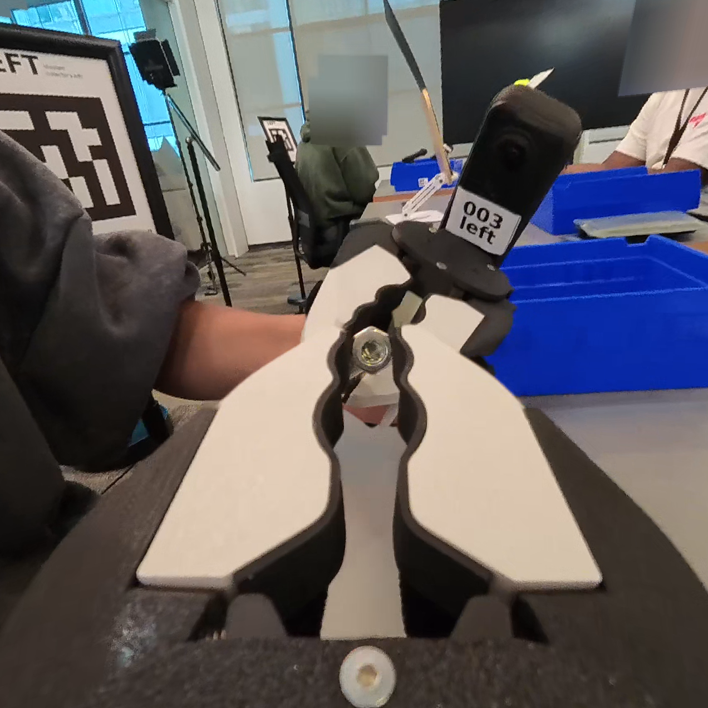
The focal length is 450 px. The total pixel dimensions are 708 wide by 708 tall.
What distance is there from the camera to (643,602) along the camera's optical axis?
0.188 ft

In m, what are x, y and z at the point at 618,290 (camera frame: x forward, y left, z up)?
(0.553, -0.338, 0.079)

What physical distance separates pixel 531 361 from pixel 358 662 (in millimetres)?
395

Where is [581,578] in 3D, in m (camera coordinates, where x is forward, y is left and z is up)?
(0.061, -0.033, -0.032)

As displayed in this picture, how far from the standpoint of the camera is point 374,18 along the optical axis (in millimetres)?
4473

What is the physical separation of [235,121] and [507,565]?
555.9 centimetres

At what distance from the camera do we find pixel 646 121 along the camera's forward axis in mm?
1335

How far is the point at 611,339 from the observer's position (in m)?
0.386

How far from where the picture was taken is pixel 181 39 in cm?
440.7

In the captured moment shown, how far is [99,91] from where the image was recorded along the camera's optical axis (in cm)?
62.8

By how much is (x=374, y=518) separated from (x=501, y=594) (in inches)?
10.46

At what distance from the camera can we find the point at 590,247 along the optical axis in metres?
0.546

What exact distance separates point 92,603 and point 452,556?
5.0cm

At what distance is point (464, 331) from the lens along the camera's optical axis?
0.656 ft

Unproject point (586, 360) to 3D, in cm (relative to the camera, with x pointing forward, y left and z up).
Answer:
(40.0, -21.7, -0.8)

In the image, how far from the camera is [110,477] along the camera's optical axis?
0.684 metres
